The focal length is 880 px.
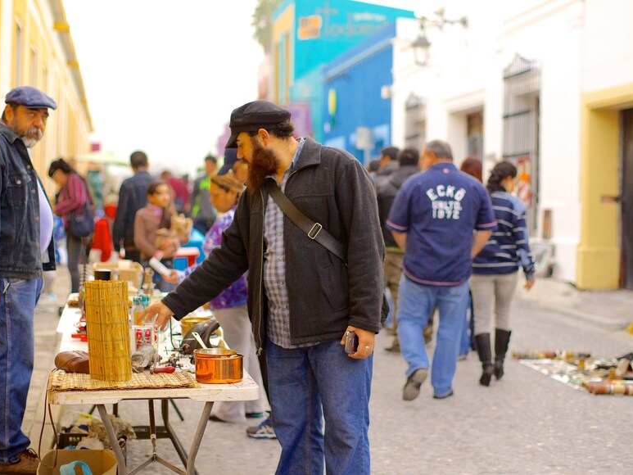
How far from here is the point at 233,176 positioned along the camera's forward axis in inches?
246

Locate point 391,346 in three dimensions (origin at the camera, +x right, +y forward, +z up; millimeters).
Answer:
(776, 9118, -1130)

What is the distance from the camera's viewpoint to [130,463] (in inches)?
197

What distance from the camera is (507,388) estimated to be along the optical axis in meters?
7.16

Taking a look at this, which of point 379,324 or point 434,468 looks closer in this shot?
point 379,324

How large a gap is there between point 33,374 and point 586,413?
4.32 metres

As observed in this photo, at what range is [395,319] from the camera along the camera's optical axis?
9.34 metres

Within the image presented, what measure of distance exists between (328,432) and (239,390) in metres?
0.43

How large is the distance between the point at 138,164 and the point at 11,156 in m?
6.14

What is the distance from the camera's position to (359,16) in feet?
99.9

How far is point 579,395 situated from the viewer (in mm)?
6853

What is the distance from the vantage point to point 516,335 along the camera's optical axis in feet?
32.3

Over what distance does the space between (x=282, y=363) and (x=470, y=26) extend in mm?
15171

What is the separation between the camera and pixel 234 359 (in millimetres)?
3662

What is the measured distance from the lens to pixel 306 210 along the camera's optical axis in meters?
3.66

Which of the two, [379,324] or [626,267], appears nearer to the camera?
[379,324]

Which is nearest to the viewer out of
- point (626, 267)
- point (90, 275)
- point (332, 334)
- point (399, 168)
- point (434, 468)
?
point (332, 334)

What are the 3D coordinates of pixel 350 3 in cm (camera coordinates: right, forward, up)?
(113, 2955, 788)

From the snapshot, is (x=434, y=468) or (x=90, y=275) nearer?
(x=434, y=468)

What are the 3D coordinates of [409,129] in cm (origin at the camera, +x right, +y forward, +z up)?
(236, 2230, 274)

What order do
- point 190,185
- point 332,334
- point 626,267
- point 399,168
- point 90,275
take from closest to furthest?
1. point 332,334
2. point 90,275
3. point 399,168
4. point 626,267
5. point 190,185

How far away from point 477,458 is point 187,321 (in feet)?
6.23

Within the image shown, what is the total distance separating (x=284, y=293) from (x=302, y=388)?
1.43ft
